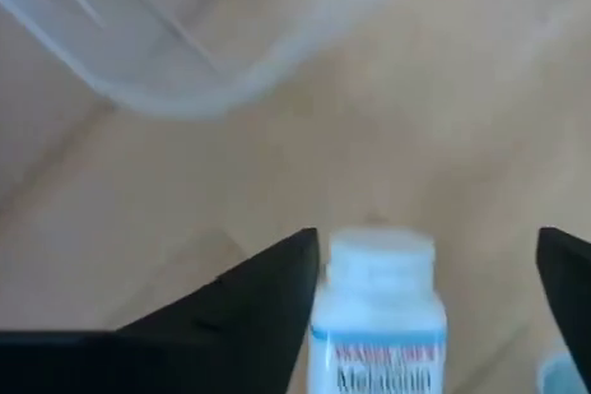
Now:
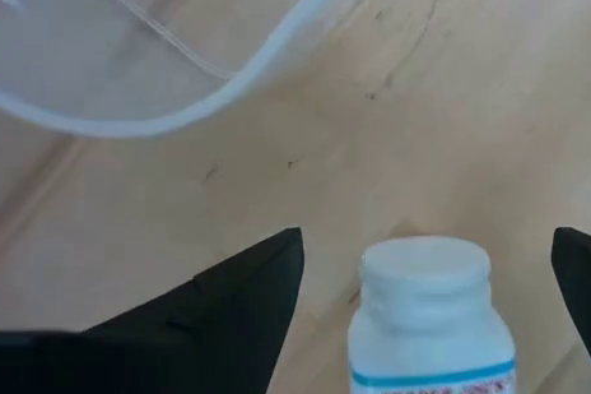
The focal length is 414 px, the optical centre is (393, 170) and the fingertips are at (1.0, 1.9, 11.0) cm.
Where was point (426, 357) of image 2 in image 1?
[374, 323]
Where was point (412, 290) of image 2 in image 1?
[368, 267]
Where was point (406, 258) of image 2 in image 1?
[369, 244]
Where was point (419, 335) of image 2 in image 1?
[370, 305]
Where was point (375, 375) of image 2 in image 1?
[331, 332]
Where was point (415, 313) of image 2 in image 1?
[369, 286]
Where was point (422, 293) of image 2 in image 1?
[376, 271]
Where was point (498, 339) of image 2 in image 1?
[433, 315]
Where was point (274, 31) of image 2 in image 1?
[283, 44]
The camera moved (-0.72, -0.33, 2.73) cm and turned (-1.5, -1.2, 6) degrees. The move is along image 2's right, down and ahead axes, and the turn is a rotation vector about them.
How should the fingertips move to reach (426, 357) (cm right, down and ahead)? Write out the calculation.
Same point in image 1: (374, 323)
Lens distortion: small
Corrected for the turn = (374, 323) rotated by (1.5, 1.2, -6) degrees = (398, 311)
Disparity in y = 311 − 357 = -46 px
Pixels from centre = 311 − 170 = 141 px
Depth = (focal length × move down − pixels from centre × move ahead) ÷ disparity = (414 × (-0.33) − 141 × 2.73) ÷ (-46) = (-136.62 − 384.93) ÷ (-46) = -521.55 ÷ (-46) = 11.3 cm
Right of the camera = (x − centre x) × depth ÷ focal length = (426 − 393) × 11.3 ÷ 414 = 0.9 cm
Down from the camera = (y − centre y) × depth ÷ focal length = (357 − 170) × 11.3 ÷ 414 = 5.1 cm
Offset = (right, down, depth) − fingertips = (0.9, 5.1, 11.3) − (1.0, 1.9, 11.0) = (-0.1, 3.2, 0.3) cm
Between the fingers? no
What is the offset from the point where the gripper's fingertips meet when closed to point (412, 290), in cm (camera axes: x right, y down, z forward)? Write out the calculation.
Same point in image 1: (368, 267)
Lens distortion: small
Corrected for the turn = (368, 267) rotated by (1.5, 1.2, -6) degrees = (386, 257)
Disparity in y = 257 − 290 = -33 px
Pixels from centre = 257 − 170 = 87 px
Depth = (focal length × move down − pixels from centre × move ahead) ÷ disparity = (414 × (-0.33) − 87 × 2.73) ÷ (-33) = (-136.62 − 237.51) ÷ (-33) = -374.13 ÷ (-33) = 11.3 cm
Right of the camera = (x − centre x) × depth ÷ focal length = (412 − 393) × 11.3 ÷ 414 = 0.5 cm
Down from the camera = (y − centre y) × depth ÷ focal length = (290 − 170) × 11.3 ÷ 414 = 3.3 cm
Offset = (right, down, depth) − fingertips = (0.5, 3.3, 11.3) − (1.0, 1.9, 11.0) = (-0.5, 1.4, 0.3) cm
Between the fingers? maybe
